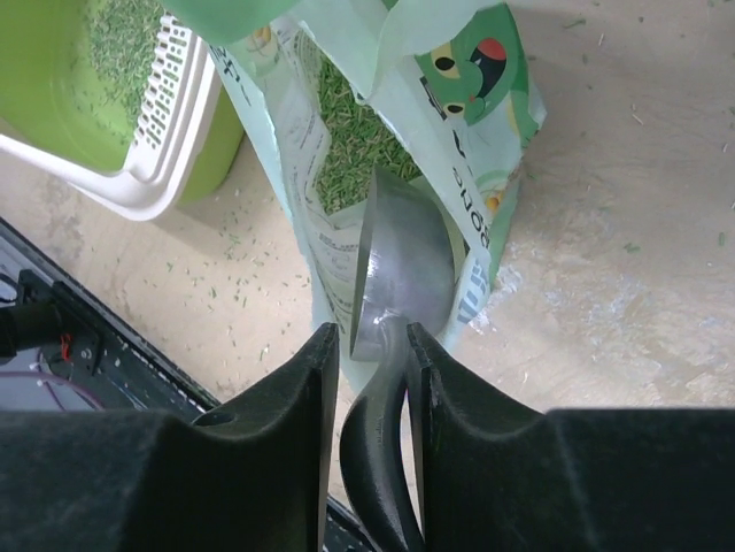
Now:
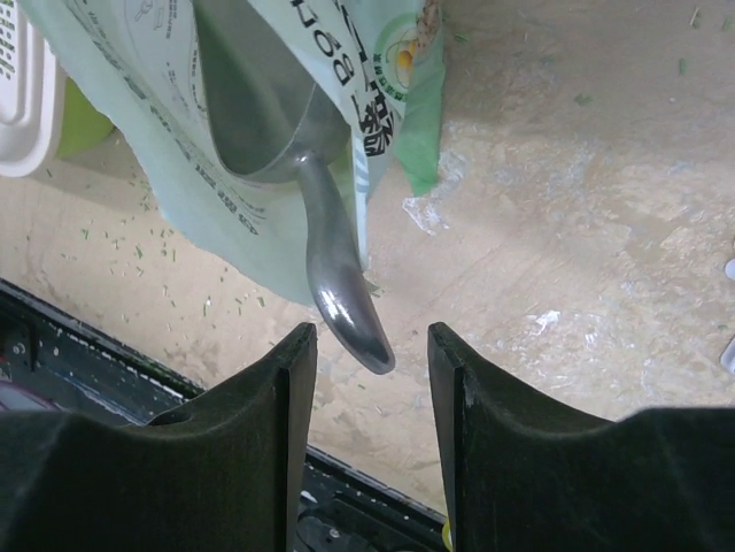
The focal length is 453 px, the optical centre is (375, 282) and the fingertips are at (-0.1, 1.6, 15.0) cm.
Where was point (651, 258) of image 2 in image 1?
[676, 395]
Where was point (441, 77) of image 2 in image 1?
[512, 208]
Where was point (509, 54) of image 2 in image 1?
[572, 198]
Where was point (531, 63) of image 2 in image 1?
[590, 210]
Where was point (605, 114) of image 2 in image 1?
[650, 264]
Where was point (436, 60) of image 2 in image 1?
[512, 196]
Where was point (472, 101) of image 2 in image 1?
[534, 230]
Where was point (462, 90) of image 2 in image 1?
[527, 219]
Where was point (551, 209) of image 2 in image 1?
[591, 334]
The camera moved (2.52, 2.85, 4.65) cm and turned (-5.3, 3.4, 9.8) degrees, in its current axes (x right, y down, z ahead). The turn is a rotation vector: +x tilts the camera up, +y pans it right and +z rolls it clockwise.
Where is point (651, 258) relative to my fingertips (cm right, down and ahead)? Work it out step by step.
Same point in image 1: (676, 395)
Lens distortion: small
Corrected for the turn = (676, 395) rotated by (5.3, -3.4, -9.8) degrees = (646, 301)
Parallax in y = 301 - 258 = 43 px
Pixels from centre = 301 - 282 = 19 px
Depth = (focal length * move down - pixels from centre * move ahead) / parallax = (453 * 2.85 - 19 * 4.65) / 43 = (1291.05 - 88.35) / 43 = 1202.7 / 43 = 28.0 cm
Right of the camera: about 17.4 cm
Down from the camera: about -1.5 cm
From the fingertips = (right, down, depth) - fingertips = (17.4, -1.5, 28.0) - (-0.1, 1.6, 15.0) = (17.5, -3.1, 13.0) cm
Between the fingers? no
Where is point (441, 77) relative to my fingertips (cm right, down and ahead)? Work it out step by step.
Same point in image 1: (512, 208)
Lens distortion: small
Corrected for the turn = (512, 208) rotated by (5.3, -3.4, -9.8) degrees = (468, 146)
Parallax in y = 146 - 77 = 69 px
Pixels from centre = 146 - 282 = -136 px
Depth = (focal length * move down - pixels from centre * move ahead) / parallax = (453 * 2.85 - (-136) * 4.65) / 69 = (1291.05 - (-632.4)) / 69 = 1923.45 / 69 = 27.9 cm
Right of the camera = (x - centre x) * depth / focal length = (441 - 375) * 27.9 / 453 = 4.1 cm
Down from the camera = (y - centre y) * depth / focal length = (77 - 282) * 27.9 / 453 = -12.6 cm
From the fingertips = (right, down, depth) - fingertips = (4.1, -12.6, 27.9) - (-0.1, 1.6, 15.0) = (4.2, -14.2, 12.9) cm
Between the fingers? no
